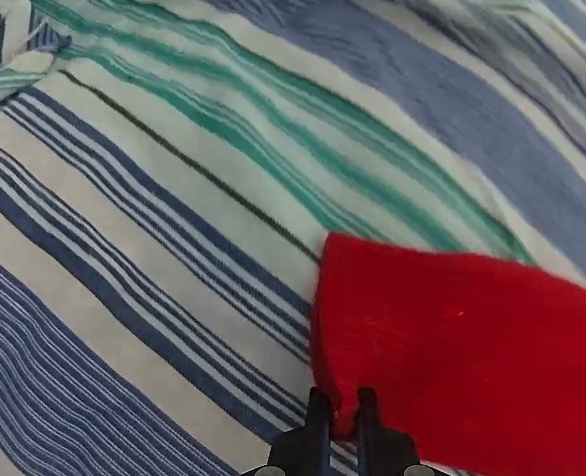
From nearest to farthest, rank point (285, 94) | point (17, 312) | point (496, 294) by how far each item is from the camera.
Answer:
point (17, 312) → point (496, 294) → point (285, 94)

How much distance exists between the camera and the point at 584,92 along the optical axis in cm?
16.8

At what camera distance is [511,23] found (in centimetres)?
16.2

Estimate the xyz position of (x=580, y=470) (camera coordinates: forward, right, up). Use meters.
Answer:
(0.108, 0.120, -0.094)

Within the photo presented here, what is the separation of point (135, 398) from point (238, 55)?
135 millimetres

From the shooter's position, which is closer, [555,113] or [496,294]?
[496,294]

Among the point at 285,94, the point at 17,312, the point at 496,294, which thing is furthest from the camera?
the point at 285,94

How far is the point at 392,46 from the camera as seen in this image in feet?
0.530

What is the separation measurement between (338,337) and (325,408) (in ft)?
0.079

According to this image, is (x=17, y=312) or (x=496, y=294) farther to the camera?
(x=496, y=294)

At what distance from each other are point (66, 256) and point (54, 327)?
0.023 m

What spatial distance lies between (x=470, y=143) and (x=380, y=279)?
0.075 metres

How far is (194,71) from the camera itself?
0.144 m

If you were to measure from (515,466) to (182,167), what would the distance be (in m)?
0.165

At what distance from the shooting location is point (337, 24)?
16.2 centimetres

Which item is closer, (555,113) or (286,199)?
(286,199)

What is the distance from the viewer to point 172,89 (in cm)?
13.9

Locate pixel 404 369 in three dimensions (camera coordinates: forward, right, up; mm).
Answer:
(118, 36, -43)

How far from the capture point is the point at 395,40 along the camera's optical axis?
0.163 metres

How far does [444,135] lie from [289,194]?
0.233 feet

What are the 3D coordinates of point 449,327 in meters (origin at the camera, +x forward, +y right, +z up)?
(0.123, 0.053, -0.030)

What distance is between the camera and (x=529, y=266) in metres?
0.136

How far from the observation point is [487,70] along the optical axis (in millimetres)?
165
